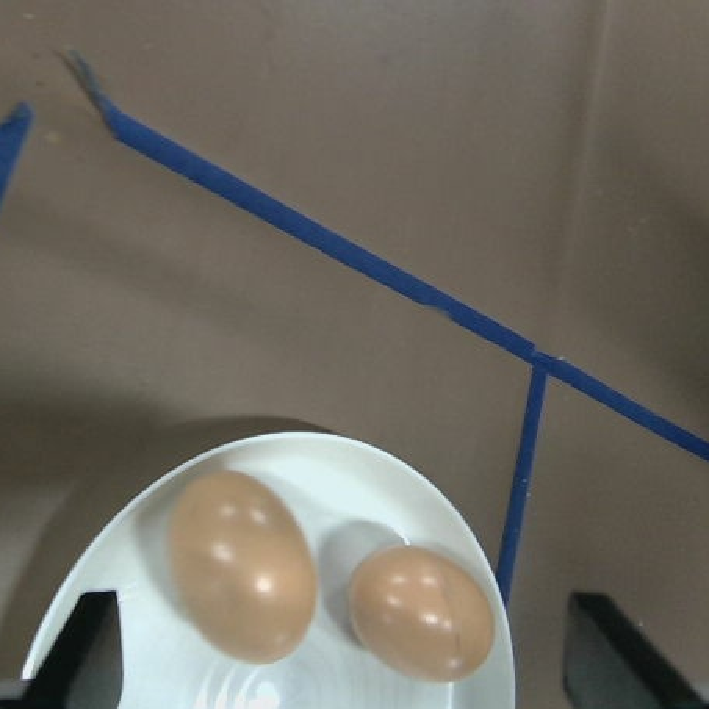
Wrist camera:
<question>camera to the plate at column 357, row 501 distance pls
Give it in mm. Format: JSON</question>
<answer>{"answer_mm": 268}</answer>
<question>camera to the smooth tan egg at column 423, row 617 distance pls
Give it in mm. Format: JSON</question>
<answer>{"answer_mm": 246}</answer>
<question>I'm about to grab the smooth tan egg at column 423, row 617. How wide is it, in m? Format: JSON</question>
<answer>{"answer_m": 0.054}</answer>
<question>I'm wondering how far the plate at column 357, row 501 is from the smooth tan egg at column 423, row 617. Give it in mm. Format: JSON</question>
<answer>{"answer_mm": 46}</answer>
